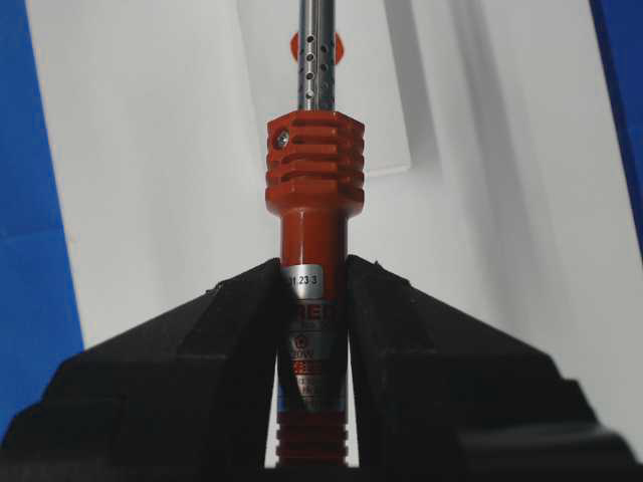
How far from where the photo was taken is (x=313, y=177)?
0.152 meters

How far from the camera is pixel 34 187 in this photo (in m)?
0.274

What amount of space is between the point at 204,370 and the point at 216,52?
21.7 centimetres

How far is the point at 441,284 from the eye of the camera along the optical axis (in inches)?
10.30

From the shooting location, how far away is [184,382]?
79 mm

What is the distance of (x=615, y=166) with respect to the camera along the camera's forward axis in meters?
0.262

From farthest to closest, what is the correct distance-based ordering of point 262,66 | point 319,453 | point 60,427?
1. point 262,66
2. point 319,453
3. point 60,427

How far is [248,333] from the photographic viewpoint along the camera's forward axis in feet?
0.332

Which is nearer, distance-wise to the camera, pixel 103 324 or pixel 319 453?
pixel 319 453

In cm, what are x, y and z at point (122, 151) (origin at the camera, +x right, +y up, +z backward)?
(-8.1, 4.1, -27.2)

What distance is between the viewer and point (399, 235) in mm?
264

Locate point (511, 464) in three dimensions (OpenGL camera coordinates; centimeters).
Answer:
(1.9, -2.1, -6.5)

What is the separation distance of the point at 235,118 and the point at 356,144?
125 mm

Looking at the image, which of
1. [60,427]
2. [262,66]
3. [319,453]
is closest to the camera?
[60,427]

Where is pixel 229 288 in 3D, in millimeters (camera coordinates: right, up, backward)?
(-16, -7, -122)

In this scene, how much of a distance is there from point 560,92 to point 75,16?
205 millimetres

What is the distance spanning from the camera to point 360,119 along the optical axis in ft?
0.796

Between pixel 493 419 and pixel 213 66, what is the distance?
0.755ft

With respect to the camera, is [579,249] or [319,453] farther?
[579,249]

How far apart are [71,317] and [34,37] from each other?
0.120m

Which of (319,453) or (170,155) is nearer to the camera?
(319,453)

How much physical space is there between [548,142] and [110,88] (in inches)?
7.17

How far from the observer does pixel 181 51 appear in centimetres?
27.4
